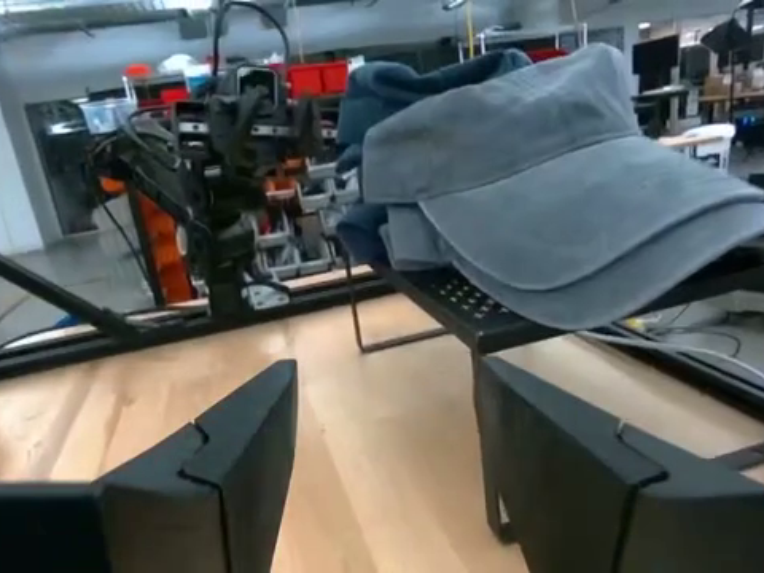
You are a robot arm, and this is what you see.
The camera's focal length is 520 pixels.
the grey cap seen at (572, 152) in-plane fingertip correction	Right by 0.12 m, then up by 0.03 m
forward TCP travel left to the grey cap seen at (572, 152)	0.20 m
